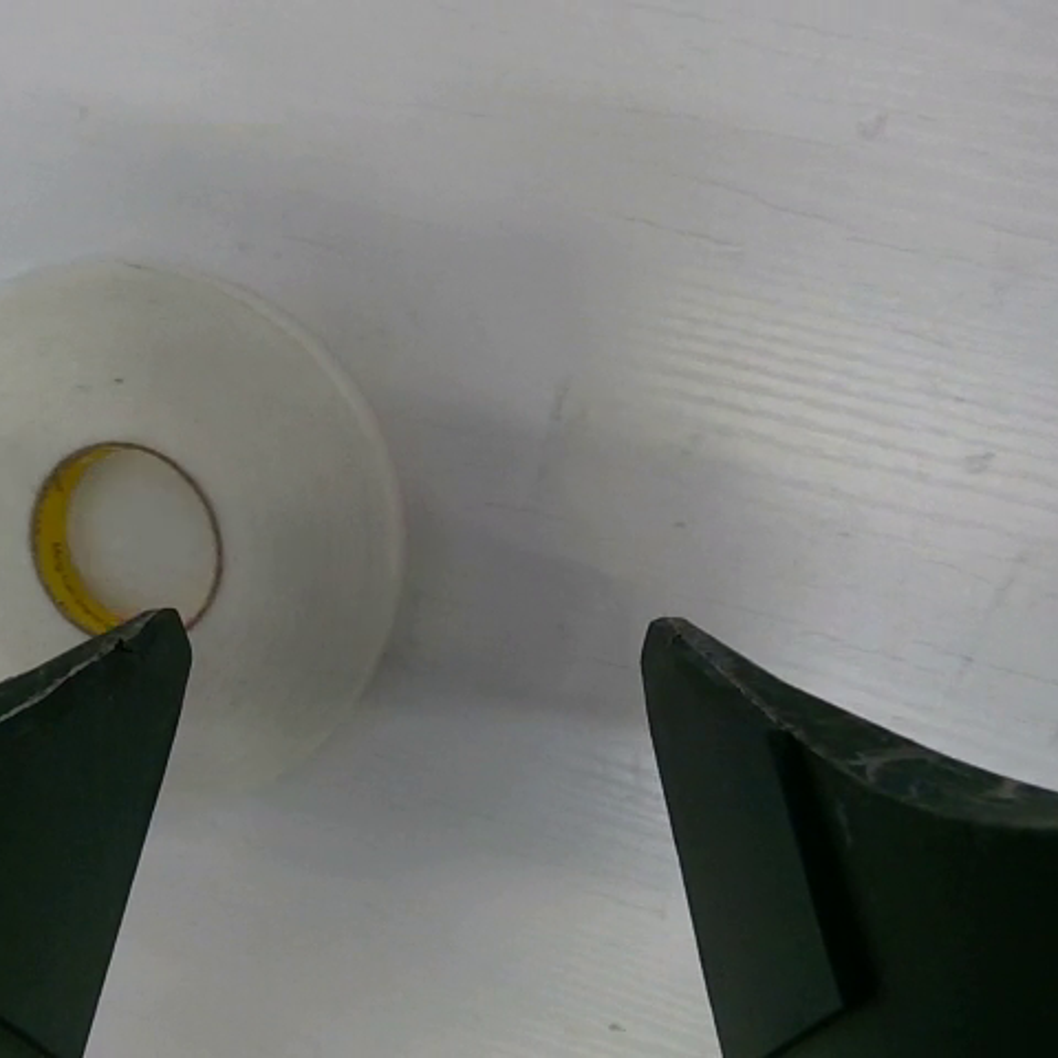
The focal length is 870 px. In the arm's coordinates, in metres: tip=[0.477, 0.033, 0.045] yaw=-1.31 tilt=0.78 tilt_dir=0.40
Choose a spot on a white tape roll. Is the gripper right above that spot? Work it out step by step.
White tape roll: pixel (73, 358)
Where the gripper would land: (431, 608)
Offset right in the picture ~ -0.076 m
Offset up in the picture ~ 0.050 m
Picture right, in the arm's axes = (cos(yaw), sin(yaw)) = (cos(-1.31), sin(-1.31)) = (0.258, -0.966)
Picture up, in the arm's axes = (-sin(yaw), cos(yaw)) = (0.966, 0.258)
Move = offset right * picture right + offset up * picture up = -0.076 * (0.258, -0.966) + 0.050 * (0.966, 0.258) = (0.029, 0.086) m
Target = tip + move = (0.477, 0.033) + (0.029, 0.086) = (0.506, 0.119) m
Distance to move = sqrt(0.029**2 + 0.086**2) = 0.091 m
Lined up (within 0.02 m)? 0.091 >= 0.02, so no
